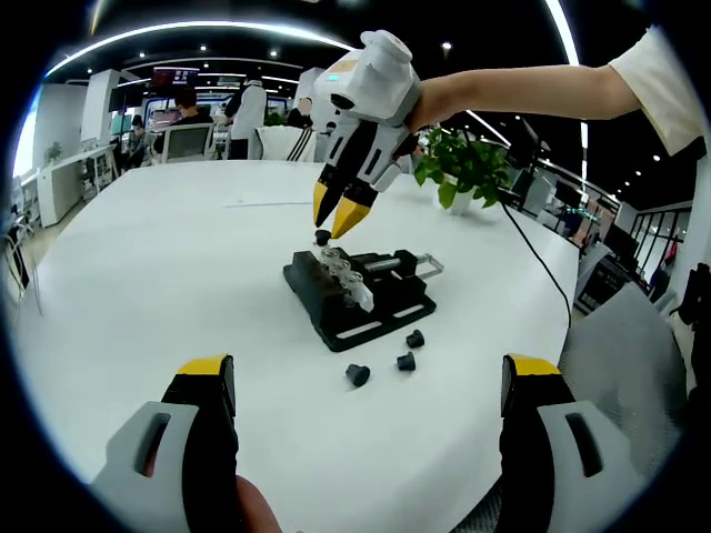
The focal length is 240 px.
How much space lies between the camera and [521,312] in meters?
0.33

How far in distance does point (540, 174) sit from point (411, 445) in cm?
607.4

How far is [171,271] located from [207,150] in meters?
1.91

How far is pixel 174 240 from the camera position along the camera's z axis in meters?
0.29

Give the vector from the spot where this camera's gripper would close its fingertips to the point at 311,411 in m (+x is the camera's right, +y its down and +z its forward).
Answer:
(-0.042, 0.056, 0.031)

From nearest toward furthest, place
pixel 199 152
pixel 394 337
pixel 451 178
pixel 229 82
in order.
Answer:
pixel 394 337
pixel 451 178
pixel 199 152
pixel 229 82

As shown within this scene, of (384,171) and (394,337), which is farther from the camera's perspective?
(394,337)

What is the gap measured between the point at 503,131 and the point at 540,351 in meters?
6.07

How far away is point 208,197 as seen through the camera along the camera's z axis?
469mm

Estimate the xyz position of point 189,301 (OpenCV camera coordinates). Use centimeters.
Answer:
(-18.9, 4.6, 20.1)

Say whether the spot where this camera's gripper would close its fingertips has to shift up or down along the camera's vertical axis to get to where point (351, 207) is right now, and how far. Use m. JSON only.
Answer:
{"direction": "up", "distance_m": 0.110}

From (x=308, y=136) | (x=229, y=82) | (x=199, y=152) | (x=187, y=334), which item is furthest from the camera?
(x=229, y=82)

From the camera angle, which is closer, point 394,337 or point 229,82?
point 394,337

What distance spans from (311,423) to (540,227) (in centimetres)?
169.0

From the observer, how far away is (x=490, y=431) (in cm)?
14.3

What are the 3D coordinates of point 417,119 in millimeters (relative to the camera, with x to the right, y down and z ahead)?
(54, -141, 204)

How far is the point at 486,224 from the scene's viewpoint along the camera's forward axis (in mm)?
805

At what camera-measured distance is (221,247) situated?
0.31m

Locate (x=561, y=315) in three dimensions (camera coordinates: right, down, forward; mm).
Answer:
(401, 116, 340)

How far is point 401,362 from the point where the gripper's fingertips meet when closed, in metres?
0.09

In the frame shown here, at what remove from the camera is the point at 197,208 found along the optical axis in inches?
15.87

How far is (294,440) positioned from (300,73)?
20.861ft

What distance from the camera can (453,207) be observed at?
2.470 feet

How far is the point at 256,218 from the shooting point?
1.377ft

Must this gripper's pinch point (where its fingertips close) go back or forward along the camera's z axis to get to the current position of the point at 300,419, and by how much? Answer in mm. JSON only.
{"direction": "forward", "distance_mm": 22}

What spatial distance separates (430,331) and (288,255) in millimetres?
218

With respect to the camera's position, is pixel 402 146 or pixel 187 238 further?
pixel 187 238
